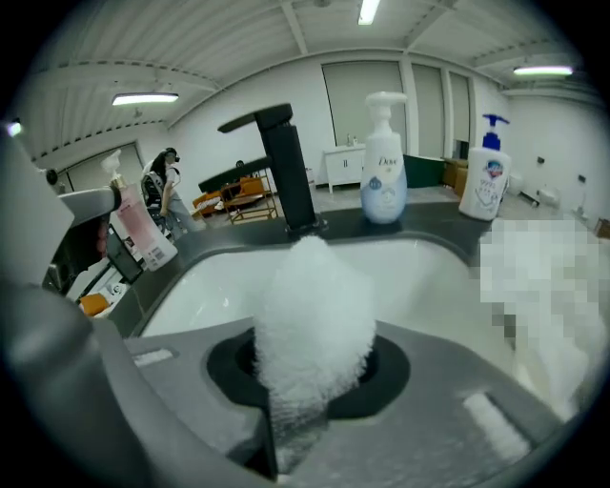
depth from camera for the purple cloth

I'd need a view that shows the purple cloth, and this one doesn't.

Locate the black faucet and estimate the distance from the camera (centimetres).

column 285, row 168, 18.4 cm

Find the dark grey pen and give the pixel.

I'd need a view that shows the dark grey pen, and this one doesn't.

When you look at this picture and think about how far things are from the camera, which would you say is nearer, point column 426, row 258 or point column 352, row 132?

Point column 426, row 258.

What depth does the camera see point column 237, row 353 at?

6.1 cm.

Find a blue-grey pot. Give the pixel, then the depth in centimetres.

The camera can't see the blue-grey pot from here.

